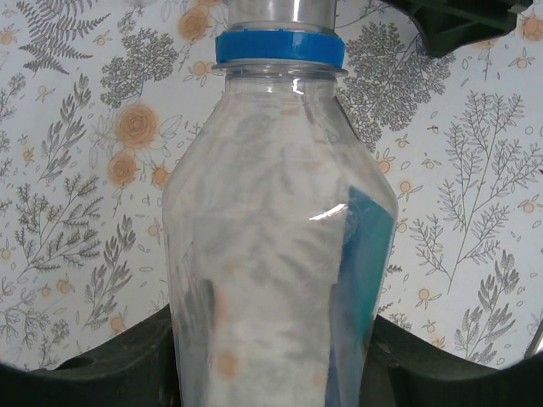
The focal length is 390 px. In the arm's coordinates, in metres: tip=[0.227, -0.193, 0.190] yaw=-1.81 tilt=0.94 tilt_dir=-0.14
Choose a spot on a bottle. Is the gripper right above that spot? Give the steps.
Bottle: pixel (277, 250)
Going straight down, the gripper lands at: (271, 290)
Gap right in the picture ≈ 0.012 m
Gap up in the picture ≈ 0.012 m
Picture right, in the arm's axes = (cos(yaw), sin(yaw)) = (cos(-1.81), sin(-1.81)) = (-0.237, -0.972)
Picture up, in the arm's axes = (-sin(yaw), cos(yaw)) = (0.972, -0.237)
Move = gap right · picture right + gap up · picture up = 0.012 · (-0.237, -0.972) + 0.012 · (0.972, -0.237) = (0.009, -0.015) m
Goal = tip + move = (0.227, -0.193) + (0.009, -0.015) = (0.236, -0.208) m
Distance to move = √(0.009² + (-0.015)²) = 0.017 m
Lined up (within 0.02 m)? 0.017 < 0.02, so yes
